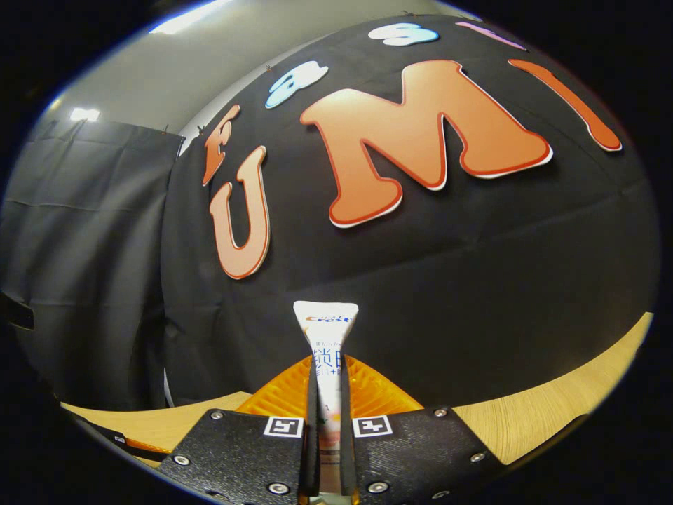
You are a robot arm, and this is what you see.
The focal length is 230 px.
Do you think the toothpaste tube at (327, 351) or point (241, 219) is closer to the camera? The toothpaste tube at (327, 351).
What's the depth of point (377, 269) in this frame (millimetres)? 309 millimetres.
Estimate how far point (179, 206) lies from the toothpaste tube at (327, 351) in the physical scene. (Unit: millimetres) 866 millimetres.
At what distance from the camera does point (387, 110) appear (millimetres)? 289 millimetres.
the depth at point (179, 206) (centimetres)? 69.3 centimetres.
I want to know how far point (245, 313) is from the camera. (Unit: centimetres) 48.0 centimetres.
